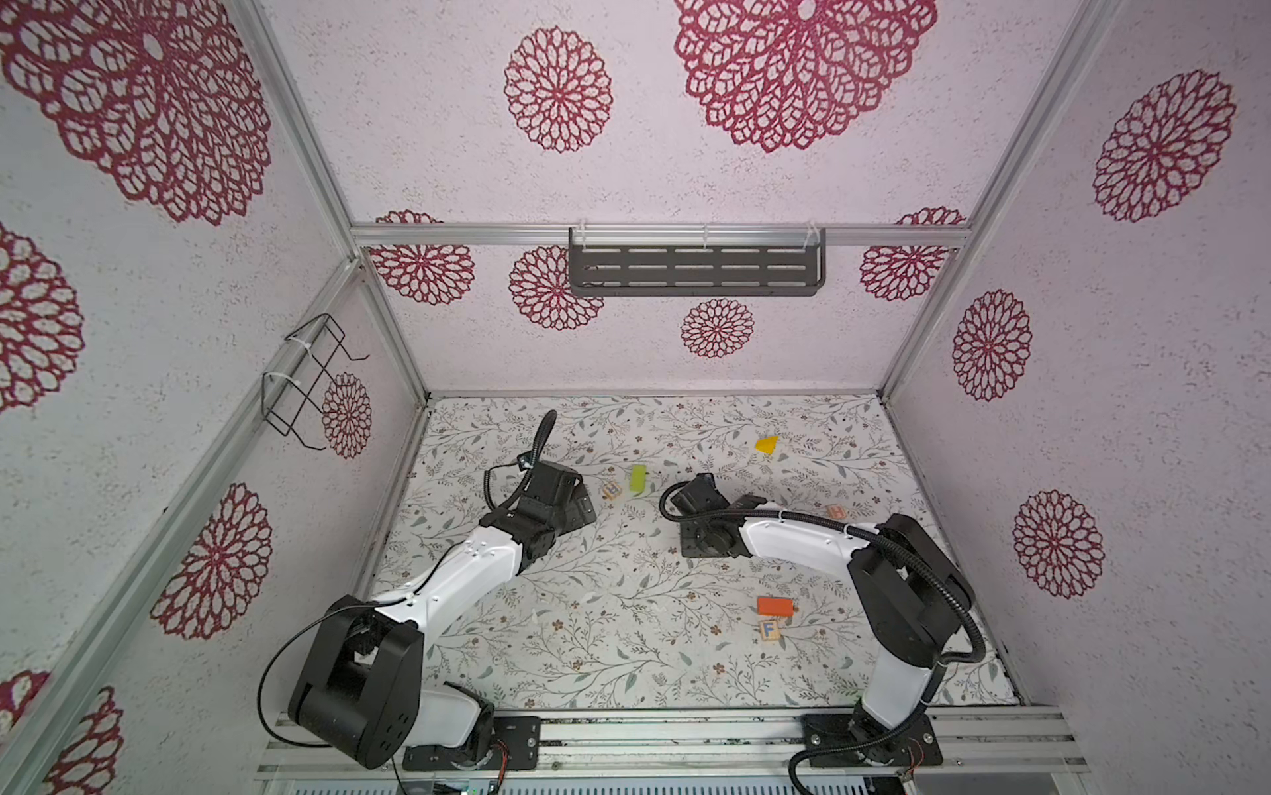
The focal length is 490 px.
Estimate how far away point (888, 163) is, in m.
0.87
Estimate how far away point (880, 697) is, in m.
0.62
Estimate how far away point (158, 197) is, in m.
0.58
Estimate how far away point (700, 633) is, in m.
0.87
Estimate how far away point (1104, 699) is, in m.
0.73
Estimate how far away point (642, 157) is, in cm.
85.7
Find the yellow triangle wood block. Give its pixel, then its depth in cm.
(769, 445), 112.1 cm
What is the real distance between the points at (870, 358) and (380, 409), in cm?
116.2
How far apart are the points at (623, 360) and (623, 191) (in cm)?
40.7
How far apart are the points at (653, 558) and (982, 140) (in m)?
0.93
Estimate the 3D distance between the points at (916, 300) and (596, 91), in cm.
79.3
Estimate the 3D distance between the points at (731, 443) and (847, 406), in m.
0.32
